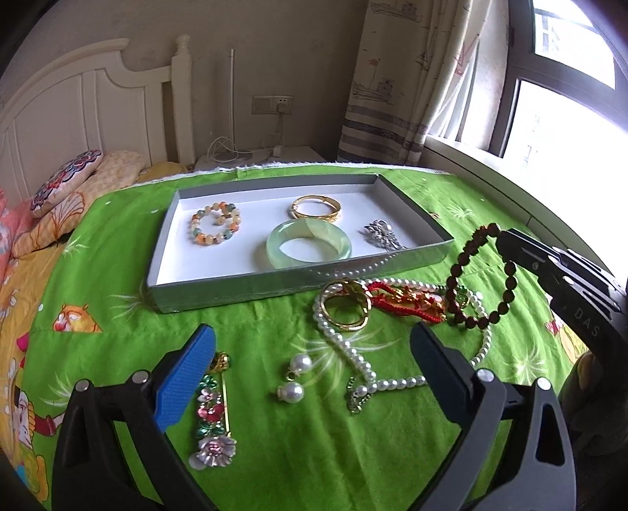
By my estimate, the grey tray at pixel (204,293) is 16.5 cm from the camera.
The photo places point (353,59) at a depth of 80.9 cm.
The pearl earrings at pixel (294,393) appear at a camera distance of 12.7 cm.
